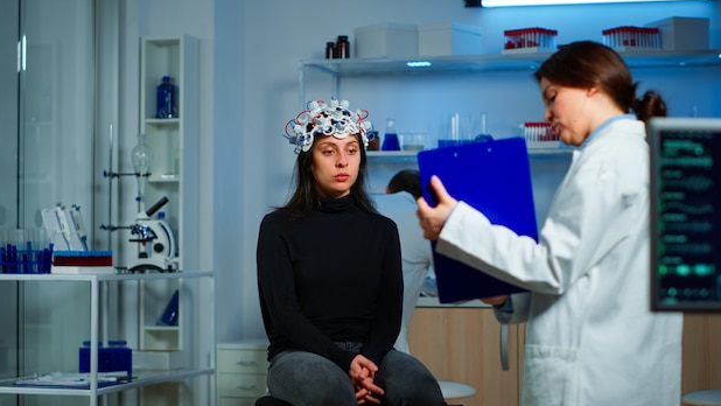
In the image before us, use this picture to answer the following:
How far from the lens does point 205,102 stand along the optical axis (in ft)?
15.8

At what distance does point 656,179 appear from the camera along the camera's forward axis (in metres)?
1.31

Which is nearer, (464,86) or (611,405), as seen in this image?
(611,405)

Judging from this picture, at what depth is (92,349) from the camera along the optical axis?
3608mm

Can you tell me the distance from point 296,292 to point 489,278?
0.94 meters

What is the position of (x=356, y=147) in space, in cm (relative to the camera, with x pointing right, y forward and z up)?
(-1, 292, 16)

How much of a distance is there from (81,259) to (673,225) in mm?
2924

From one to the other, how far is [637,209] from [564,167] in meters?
3.05

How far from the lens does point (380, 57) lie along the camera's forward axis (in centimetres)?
473

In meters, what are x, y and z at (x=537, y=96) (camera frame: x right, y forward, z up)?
(0.86, 4.92, 0.52)

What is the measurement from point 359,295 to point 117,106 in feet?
7.97

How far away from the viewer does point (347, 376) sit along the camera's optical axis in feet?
8.55

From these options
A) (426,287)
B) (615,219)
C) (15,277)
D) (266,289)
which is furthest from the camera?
(426,287)

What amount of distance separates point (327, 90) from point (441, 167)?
3.20m

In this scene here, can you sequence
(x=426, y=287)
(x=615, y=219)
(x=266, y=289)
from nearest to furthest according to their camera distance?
(x=615, y=219)
(x=266, y=289)
(x=426, y=287)

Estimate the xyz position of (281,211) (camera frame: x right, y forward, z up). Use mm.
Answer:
(-226, 2918, -25)

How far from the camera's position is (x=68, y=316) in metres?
4.56

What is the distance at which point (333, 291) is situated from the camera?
2.78 metres

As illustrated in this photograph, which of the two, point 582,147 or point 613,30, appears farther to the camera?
point 613,30

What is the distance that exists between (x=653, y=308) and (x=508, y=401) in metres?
3.28

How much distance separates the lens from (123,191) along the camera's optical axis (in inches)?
189

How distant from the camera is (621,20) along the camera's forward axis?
4873 millimetres
